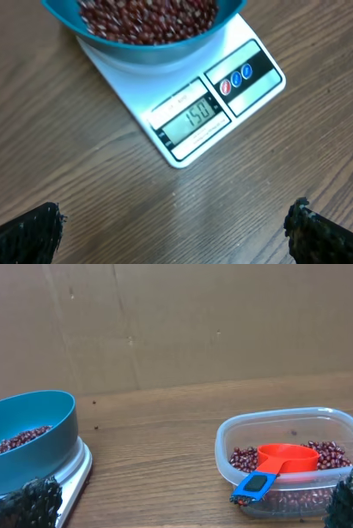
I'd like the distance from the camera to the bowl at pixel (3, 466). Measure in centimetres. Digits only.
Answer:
29.9
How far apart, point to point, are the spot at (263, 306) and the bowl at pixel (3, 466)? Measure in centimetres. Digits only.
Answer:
50.0
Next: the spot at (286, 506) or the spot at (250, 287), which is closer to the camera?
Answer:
spot at (286, 506)
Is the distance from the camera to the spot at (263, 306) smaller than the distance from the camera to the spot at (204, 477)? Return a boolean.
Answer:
false
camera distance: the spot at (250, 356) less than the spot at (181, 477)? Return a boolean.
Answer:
false
